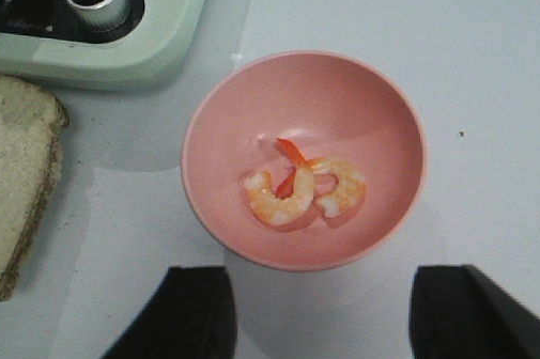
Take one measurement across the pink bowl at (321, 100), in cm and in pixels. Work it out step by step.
True size ≈ 13.1 cm
Opposite edges: (208, 97), (399, 224)
Size in the image = √((399 − 208)² + (224 − 97)²) = 229 px
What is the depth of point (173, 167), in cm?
35.1
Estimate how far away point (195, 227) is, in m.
0.332
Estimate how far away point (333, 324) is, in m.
0.304
